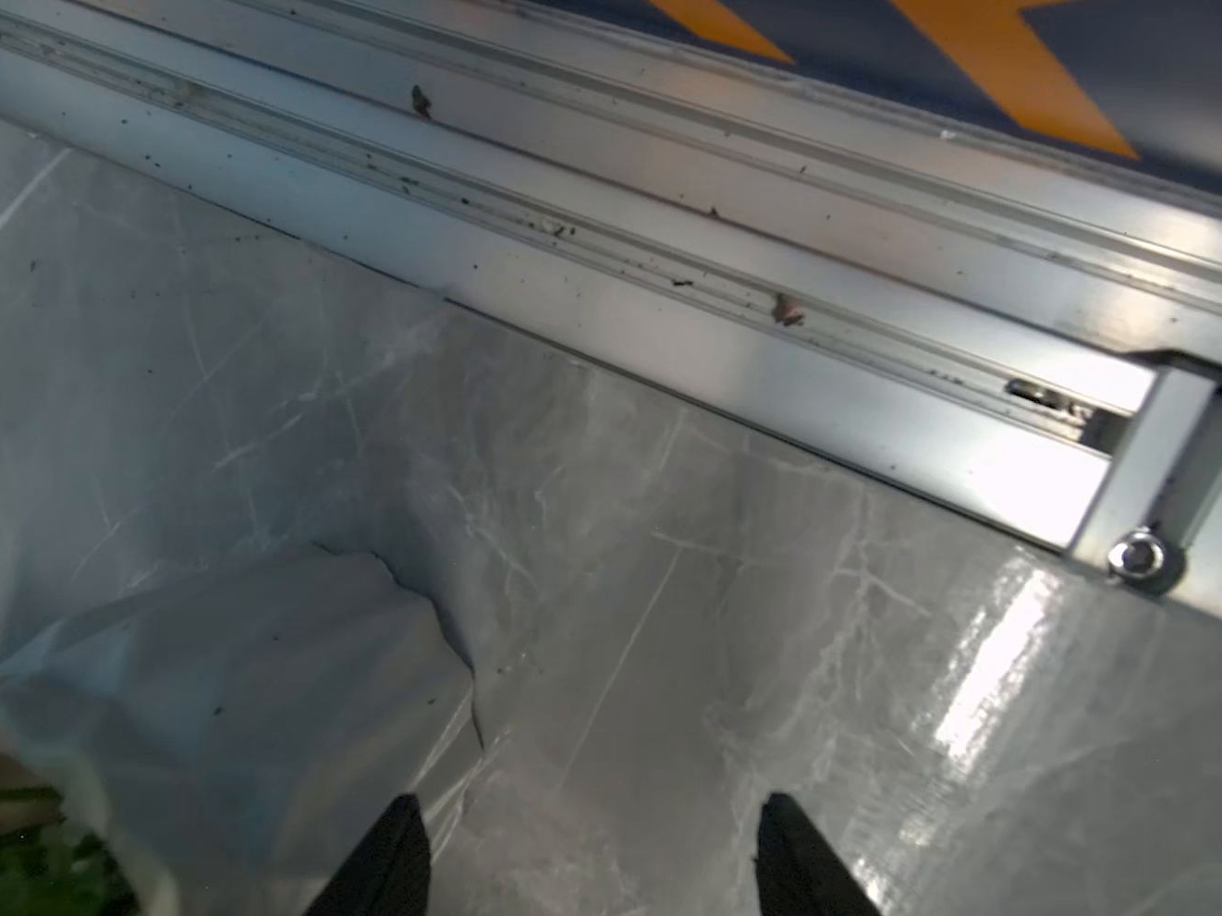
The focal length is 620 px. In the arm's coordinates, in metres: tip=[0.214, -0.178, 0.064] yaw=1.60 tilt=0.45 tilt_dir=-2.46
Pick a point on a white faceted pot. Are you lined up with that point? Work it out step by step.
White faceted pot: pixel (226, 713)
Where the gripper would land: (661, 675)
Offset right in the image ~ -0.064 m
Offset up in the image ~ 0.012 m, after correcting for the viewing angle (in raw pixels, the point is below the landing spot)
Image right, in the arm's axes = (cos(yaw), sin(yaw)) = (cos(1.60), sin(1.60)) = (-0.029, 1.000)
Image up, in the arm's axes = (-sin(yaw), cos(yaw)) = (-1.000, -0.029)
Move = offset right * image right + offset up * image up = -0.064 * (-0.029, 1.000) + 0.012 * (-1.000, -0.029) = (-0.010, -0.064) m
New position = tip + move = (0.214, -0.178) + (-0.010, -0.064) = (0.204, -0.242) m
Length of the move = sqrt((-0.010)**2 + (-0.064)**2) = 0.065 m
Lined up (within 0.02 m)? 0.065 >= 0.02, so no
